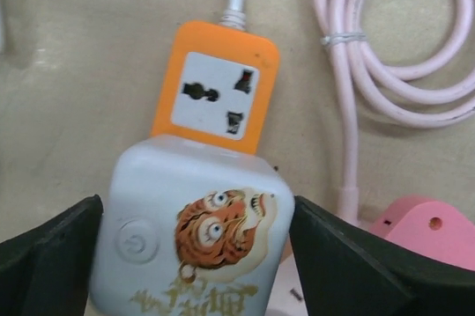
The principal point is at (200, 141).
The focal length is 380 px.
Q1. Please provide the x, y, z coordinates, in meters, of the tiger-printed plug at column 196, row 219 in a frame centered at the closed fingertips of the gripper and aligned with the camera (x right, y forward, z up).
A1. (0.001, -0.036, 0.003)

